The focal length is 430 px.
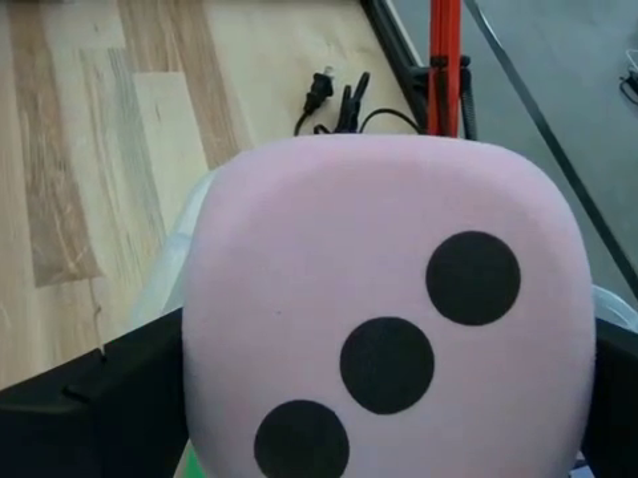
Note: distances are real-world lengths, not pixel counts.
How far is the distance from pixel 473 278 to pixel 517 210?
14 mm

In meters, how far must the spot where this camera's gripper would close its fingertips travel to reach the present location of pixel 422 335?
0.034

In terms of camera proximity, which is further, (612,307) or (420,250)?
(612,307)

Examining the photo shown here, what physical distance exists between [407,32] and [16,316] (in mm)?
458

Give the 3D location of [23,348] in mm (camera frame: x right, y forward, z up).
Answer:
(-187, 278, -70)

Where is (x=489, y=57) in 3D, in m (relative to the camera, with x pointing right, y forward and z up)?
(0.824, 2.042, 0.873)

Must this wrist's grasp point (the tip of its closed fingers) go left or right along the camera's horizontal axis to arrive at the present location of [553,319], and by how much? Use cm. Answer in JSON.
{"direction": "right", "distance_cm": 2.7}

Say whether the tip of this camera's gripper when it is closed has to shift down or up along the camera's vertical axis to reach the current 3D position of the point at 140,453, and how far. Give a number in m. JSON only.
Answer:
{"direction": "down", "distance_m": 0.017}

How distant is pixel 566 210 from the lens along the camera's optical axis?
78mm

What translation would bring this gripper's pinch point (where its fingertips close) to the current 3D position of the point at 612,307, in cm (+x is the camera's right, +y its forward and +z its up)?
(14.8, 12.3, -1.9)

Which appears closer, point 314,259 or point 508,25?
point 314,259

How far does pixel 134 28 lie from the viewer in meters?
0.408

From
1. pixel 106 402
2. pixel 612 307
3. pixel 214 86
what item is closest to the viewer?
pixel 106 402

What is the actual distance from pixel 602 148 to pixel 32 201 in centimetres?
232.6

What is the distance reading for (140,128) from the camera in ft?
1.202

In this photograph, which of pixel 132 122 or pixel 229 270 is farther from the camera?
pixel 132 122

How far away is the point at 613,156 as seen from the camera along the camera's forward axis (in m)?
1.987

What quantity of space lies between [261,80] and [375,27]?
170mm

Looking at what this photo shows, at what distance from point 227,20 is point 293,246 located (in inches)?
17.38

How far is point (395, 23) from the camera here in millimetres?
491

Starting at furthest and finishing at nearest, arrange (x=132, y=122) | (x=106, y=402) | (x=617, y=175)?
(x=617, y=175) → (x=132, y=122) → (x=106, y=402)

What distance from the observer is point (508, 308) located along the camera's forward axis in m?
0.074

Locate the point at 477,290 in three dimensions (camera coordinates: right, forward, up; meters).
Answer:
(0.028, 0.074, -0.009)

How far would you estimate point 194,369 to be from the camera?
3.12 inches

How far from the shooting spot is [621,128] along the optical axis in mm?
2104

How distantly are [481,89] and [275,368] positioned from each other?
210.6cm

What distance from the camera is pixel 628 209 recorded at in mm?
1852
